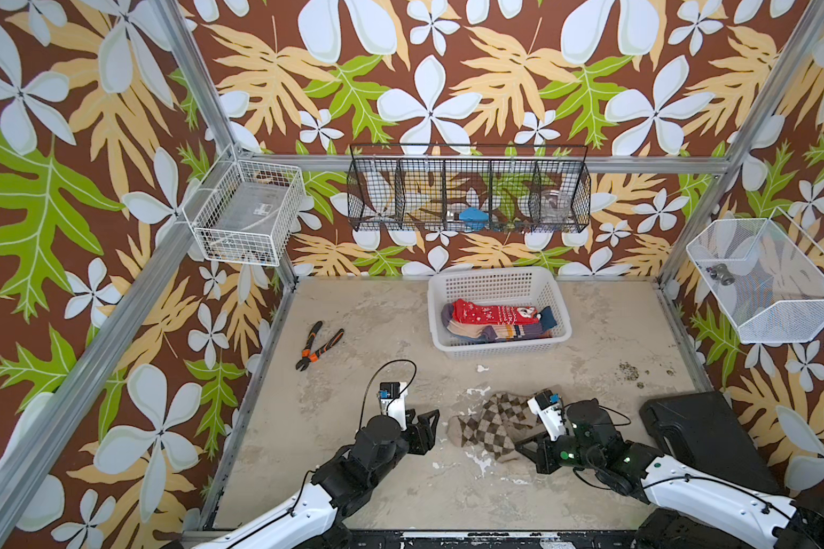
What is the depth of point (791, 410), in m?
0.79
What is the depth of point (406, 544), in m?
0.77
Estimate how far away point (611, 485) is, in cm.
63.8
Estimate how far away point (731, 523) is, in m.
0.49
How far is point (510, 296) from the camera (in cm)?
115.8
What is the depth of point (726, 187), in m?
0.99
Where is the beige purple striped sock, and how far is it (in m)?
(542, 328), 1.049 m
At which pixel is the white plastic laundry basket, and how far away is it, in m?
(501, 308), 1.099 m
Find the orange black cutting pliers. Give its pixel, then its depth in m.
(308, 356), 1.034 m
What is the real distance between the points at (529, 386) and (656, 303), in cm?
50.2
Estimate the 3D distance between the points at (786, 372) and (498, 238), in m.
0.74
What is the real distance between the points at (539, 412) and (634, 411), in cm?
33.1
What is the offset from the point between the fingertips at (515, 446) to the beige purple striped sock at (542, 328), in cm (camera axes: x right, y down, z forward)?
10.6, -24.2, 22.6
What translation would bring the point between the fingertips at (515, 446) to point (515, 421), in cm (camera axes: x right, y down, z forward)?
1.3, -2.7, 9.3
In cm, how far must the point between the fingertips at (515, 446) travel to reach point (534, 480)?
10.0
